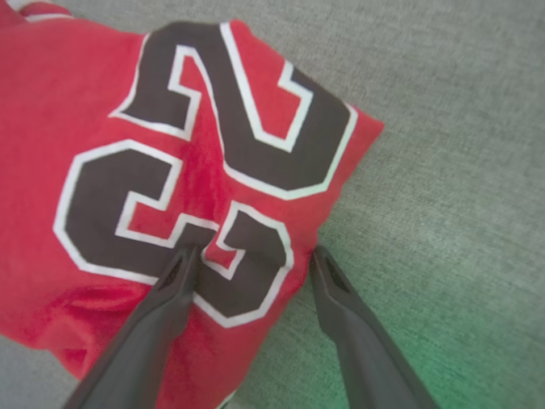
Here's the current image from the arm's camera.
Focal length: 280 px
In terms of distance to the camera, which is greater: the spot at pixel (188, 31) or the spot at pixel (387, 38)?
The spot at pixel (387, 38).
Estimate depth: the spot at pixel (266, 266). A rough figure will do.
8 cm.
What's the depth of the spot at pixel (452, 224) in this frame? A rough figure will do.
9 cm.
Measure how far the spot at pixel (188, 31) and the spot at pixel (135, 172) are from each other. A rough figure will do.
4 cm.
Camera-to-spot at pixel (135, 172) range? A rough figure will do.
8 cm.
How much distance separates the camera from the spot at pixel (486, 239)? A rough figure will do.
9 cm.
